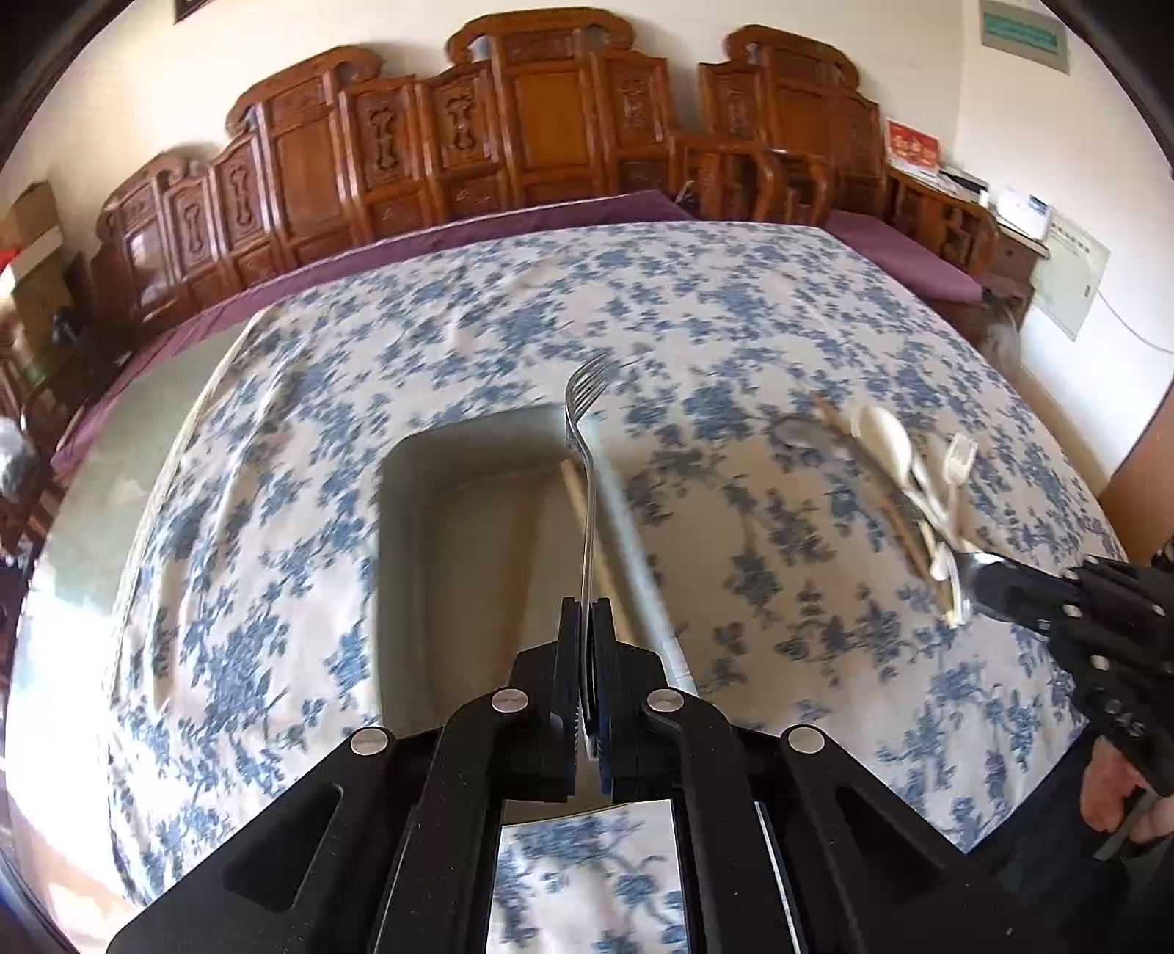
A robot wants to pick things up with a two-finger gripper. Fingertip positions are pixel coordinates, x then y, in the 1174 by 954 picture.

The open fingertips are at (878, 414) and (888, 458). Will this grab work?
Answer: Yes

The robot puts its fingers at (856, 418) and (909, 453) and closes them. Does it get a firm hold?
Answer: No

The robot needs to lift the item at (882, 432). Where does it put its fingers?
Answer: [[877, 453], [919, 435]]

